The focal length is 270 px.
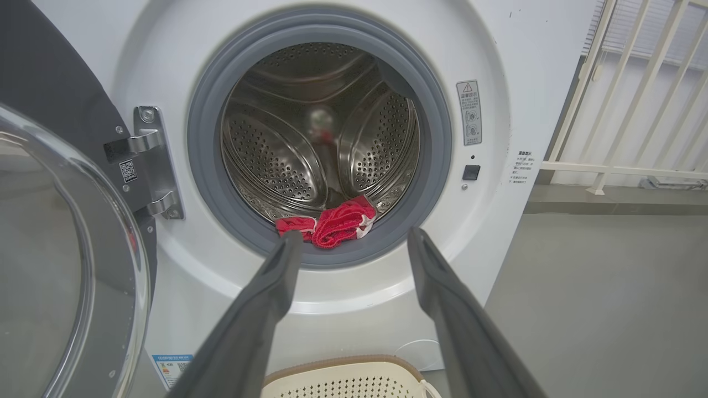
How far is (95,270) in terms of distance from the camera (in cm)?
21.0

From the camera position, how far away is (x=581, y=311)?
0.73 m

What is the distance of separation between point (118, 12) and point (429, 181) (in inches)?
14.93

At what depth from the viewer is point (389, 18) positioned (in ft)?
0.90

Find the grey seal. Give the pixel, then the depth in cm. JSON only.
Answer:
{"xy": [328, 258], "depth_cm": 40.6}

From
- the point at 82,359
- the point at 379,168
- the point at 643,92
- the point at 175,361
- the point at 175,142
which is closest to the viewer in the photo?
the point at 82,359

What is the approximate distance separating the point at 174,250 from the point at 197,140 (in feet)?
0.52

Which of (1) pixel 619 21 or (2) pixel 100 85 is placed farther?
(1) pixel 619 21

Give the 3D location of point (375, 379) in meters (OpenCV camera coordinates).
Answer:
(0.036, 0.319, 0.451)

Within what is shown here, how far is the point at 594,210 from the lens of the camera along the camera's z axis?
1.29m

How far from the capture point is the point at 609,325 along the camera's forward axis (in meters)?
0.69

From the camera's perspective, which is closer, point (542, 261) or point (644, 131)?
point (542, 261)

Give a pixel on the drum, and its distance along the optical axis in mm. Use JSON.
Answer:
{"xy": [324, 136], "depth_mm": 637}

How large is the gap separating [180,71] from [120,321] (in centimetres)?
24.0

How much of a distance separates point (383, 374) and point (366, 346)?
0.163 feet

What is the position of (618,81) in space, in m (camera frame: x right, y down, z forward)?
(1.217, -0.516, 1.176)

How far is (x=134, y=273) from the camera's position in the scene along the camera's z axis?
7.47 inches

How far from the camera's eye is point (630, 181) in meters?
1.41

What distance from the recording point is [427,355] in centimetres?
50.9
